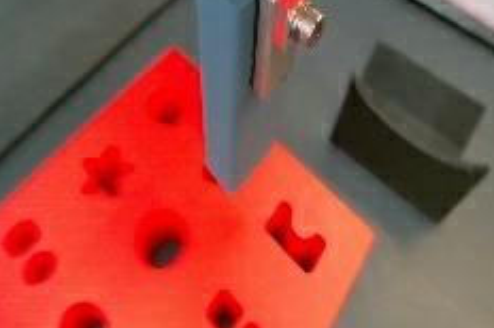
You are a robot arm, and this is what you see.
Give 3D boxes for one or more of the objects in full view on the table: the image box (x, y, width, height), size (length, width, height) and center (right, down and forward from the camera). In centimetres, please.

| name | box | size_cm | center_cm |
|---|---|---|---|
| black curved block | [332, 45, 156, 177] | [11.4, 10.3, 6.4] | [16.5, -4.5, 33.6] |

